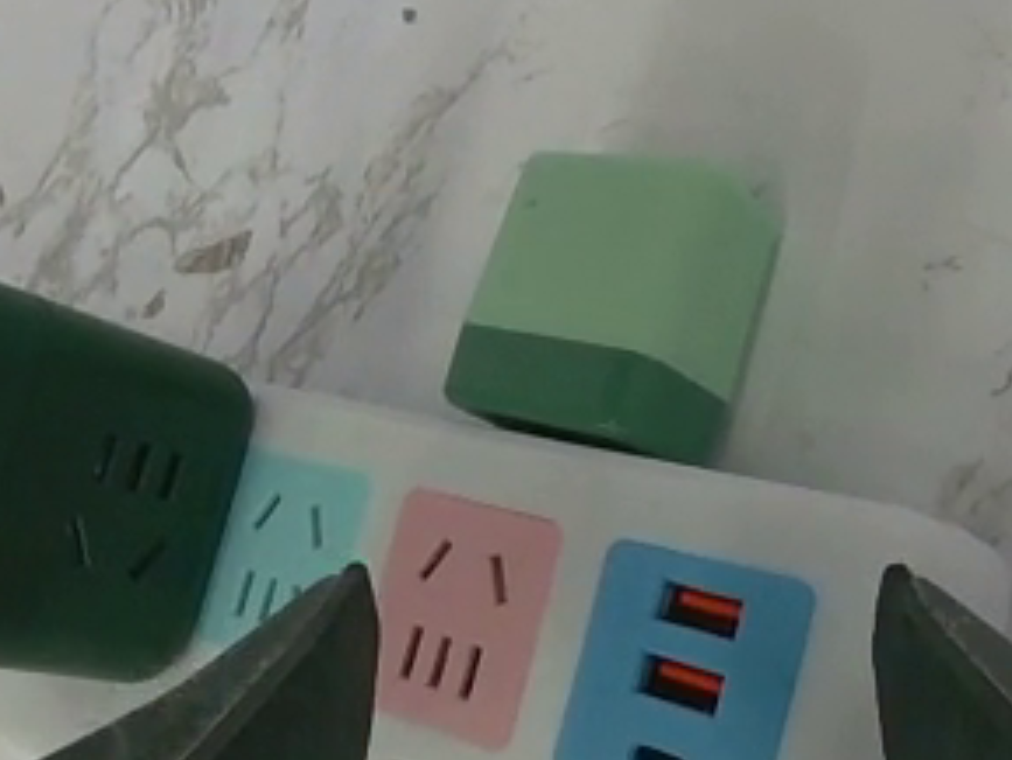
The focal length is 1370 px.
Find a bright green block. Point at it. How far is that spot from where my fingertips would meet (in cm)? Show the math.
Where the fingertips would meet: at (624, 612), depth ≈ 14.9 cm
Bright green block: at (628, 274), depth ≈ 20.6 cm
Forward = object depth − fingertip depth = 20.6 − 14.9 = 5.7 cm
Right of the fingertips ≈ 0.0 cm
Down from the fingertips ≈ -4.3 cm
Total distance = √(forward² + right² + down²) = √(5.7² + 0.0² + (-4.3)²) = 7.1 cm
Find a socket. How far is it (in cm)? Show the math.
Pixel: (463, 590)
Edges: (428, 722), (487, 506)
Apparent span = √((487 − 428)² + (722 − 506)²) = 224 px
Real span ≈ 3.3 cm
Depth = focal length × real span ÷ apparent span = 1370 × 3.3 ÷ 224 = 20.2 cm
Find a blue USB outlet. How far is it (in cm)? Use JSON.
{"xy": [691, 663], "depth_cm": 17.9}
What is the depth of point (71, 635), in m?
0.217
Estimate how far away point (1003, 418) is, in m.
0.195
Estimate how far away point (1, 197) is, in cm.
37.6
